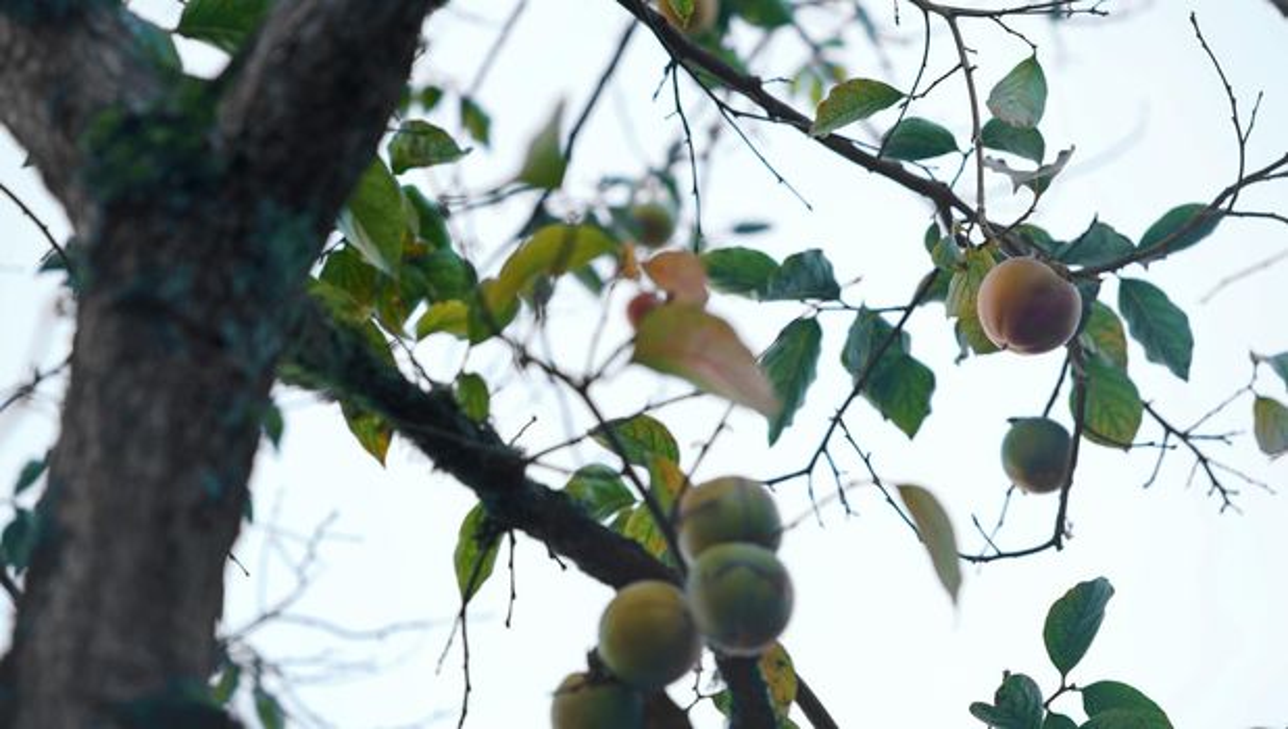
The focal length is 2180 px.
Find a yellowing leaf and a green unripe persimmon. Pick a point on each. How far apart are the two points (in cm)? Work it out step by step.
Yellowing leaf: at (703, 355), depth: about 120.4 cm
Green unripe persimmon: at (740, 596), depth: about 120.0 cm
Offset in the image plane: about 13.5 cm
Depth offset = 120.4 - 120.0 = 0.4 cm
Distance = sqrt(offset in the image plane^2 + depth offset^2) = sqrt(13.5^2 + 0.4^2) = 13.5 cm
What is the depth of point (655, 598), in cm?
123.6
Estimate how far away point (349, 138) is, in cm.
106.7
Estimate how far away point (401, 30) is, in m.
1.093
